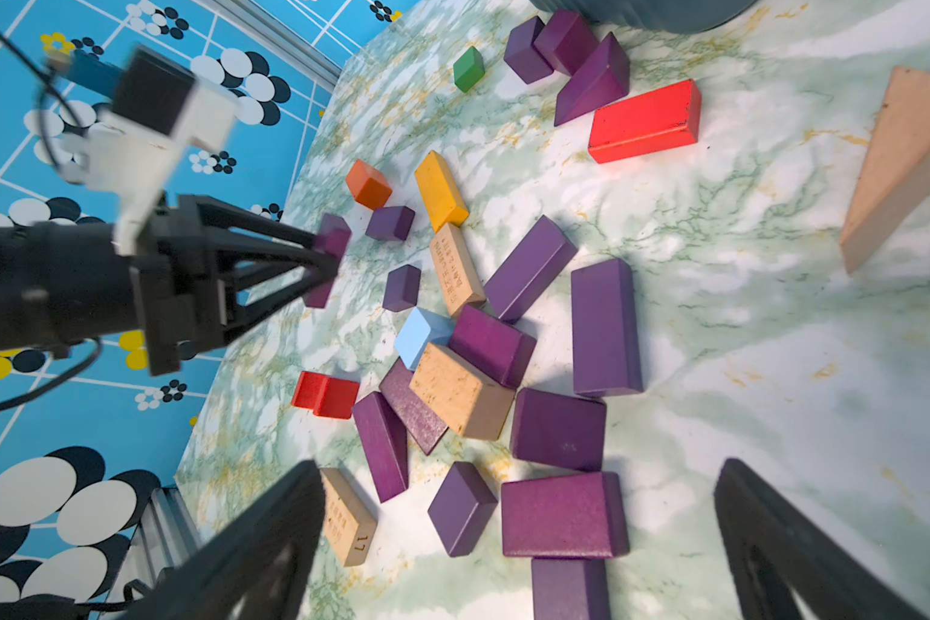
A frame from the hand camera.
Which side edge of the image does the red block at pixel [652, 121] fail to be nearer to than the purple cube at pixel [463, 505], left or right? left
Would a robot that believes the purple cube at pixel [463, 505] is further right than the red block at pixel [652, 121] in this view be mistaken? yes
